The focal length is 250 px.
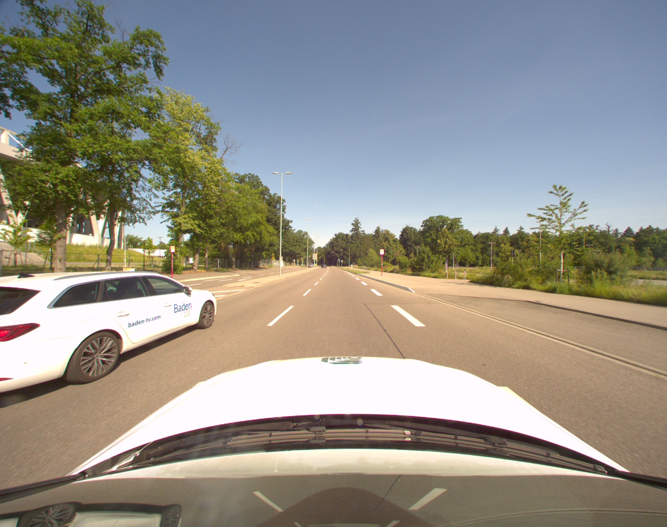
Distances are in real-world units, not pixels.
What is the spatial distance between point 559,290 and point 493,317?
30.8 feet

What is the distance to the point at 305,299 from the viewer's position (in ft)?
35.7

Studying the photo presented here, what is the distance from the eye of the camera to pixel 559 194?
1504 cm

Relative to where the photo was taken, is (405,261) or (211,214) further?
(405,261)

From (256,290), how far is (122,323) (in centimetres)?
1104

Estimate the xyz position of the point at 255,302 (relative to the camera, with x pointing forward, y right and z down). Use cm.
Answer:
(1015, -335, 163)

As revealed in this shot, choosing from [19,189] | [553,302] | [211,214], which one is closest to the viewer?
[553,302]

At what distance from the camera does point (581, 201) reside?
13.5m

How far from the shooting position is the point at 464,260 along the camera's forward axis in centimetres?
5949

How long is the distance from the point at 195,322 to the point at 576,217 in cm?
2001

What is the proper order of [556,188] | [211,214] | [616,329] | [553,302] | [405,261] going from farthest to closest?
[405,261] > [211,214] > [556,188] > [553,302] > [616,329]

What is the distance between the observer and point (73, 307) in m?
3.16

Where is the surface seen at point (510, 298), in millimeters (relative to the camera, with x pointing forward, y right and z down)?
(10318, 7112, 1498)

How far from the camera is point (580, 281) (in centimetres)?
1378

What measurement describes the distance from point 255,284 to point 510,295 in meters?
15.2

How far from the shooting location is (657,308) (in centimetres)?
848

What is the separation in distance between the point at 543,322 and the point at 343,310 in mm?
5448

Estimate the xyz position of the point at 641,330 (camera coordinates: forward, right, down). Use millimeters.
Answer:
(5608, 6821, 1523)

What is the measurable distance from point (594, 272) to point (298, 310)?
15253 mm

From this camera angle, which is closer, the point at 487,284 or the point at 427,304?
the point at 427,304

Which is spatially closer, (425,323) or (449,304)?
(425,323)

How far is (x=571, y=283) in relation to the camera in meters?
15.8

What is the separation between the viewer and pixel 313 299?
10.8 metres
